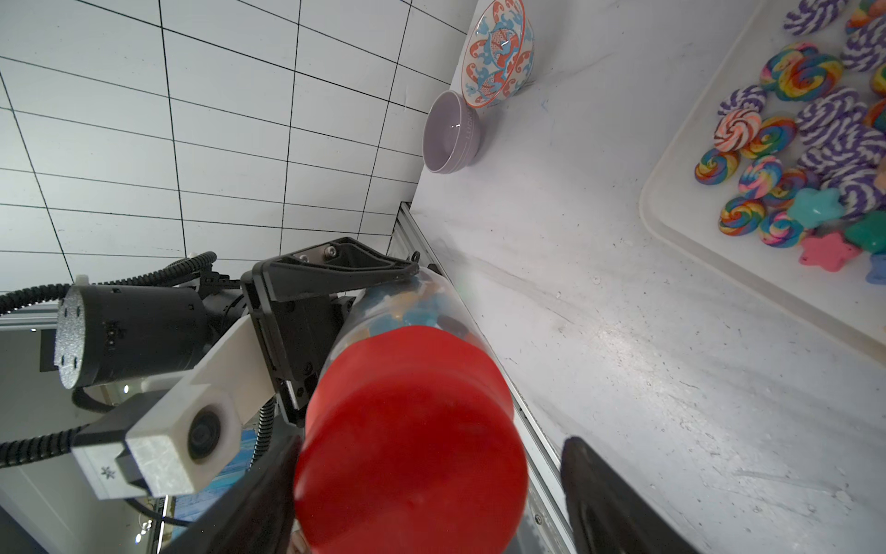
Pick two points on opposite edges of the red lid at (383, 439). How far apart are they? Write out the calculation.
Physical size ≈ 5.3 cm
Endpoints: (305, 439), (520, 439)
Size in the image = 520 − 305 = 215 px
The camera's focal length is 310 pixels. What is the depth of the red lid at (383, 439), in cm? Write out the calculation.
Distance from the camera = focal length × physical size ÷ size in the image = 310 × 5.3 ÷ 215 = 7.6 cm
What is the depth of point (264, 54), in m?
0.482
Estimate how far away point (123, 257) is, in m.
0.573
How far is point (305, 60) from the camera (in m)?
0.507
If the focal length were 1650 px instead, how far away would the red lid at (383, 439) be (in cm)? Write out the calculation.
Distance from the camera = focal length × physical size ÷ size in the image = 1650 × 5.3 ÷ 215 = 40.7 cm
